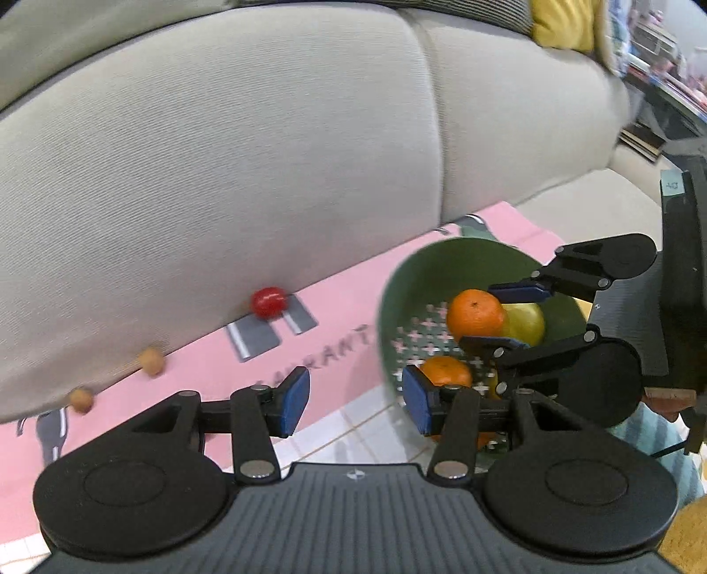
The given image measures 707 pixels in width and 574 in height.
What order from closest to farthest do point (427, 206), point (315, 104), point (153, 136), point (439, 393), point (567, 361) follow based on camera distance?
point (439, 393)
point (567, 361)
point (153, 136)
point (315, 104)
point (427, 206)

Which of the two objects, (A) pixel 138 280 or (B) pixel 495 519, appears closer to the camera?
(B) pixel 495 519

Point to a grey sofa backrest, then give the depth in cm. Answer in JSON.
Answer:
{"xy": [247, 168], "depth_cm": 25.5}

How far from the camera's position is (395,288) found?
24.8 cm

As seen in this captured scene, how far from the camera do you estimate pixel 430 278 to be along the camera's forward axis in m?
0.280

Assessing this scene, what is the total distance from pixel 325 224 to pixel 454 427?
0.883ft

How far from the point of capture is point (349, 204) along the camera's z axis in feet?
1.065

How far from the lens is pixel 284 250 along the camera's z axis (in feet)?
1.014

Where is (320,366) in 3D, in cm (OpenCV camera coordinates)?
(-3.1, 6.4, 27.5)

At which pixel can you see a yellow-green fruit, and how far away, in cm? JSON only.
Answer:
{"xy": [526, 324], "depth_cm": 24.7}

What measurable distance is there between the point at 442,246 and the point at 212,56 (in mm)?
254

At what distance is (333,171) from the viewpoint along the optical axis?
299 millimetres

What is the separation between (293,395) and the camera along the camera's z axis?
11.4cm

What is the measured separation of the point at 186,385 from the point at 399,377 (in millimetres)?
189

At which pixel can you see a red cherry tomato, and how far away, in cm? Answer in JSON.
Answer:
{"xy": [268, 302], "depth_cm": 30.6}

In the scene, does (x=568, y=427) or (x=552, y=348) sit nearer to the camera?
(x=568, y=427)

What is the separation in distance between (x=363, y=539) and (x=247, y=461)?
0.108 feet

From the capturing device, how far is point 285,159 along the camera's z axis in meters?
0.269

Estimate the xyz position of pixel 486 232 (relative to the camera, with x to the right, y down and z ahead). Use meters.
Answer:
(0.168, -0.077, 0.403)

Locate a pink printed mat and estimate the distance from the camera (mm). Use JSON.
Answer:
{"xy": [336, 318], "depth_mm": 311}

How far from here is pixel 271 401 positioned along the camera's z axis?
0.341 ft
